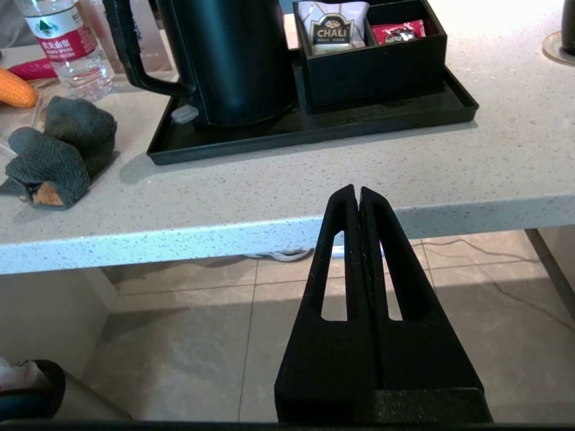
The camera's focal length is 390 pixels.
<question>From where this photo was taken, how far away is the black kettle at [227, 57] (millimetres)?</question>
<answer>427 mm</answer>
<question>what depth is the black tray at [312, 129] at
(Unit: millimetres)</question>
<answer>424 mm</answer>
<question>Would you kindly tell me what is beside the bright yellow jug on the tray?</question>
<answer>The jug is black, not yellow; a box of packets is beside it.</answer>
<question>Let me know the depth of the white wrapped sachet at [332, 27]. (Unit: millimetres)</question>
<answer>477 mm</answer>
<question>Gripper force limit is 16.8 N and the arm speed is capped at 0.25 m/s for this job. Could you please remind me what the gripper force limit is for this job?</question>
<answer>It is 16.8 N.</answer>
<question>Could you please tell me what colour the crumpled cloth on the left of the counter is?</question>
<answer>The crumpled cloth is dark grey.</answer>
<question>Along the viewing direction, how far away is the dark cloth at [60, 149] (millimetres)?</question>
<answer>412 mm</answer>
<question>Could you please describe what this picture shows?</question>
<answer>A black gripper points towards a pale speckled counter holding a tray with a jug and a box of packets, with a crumpled cloth and a plastic bottle to the left and a tiled floor below.</answer>
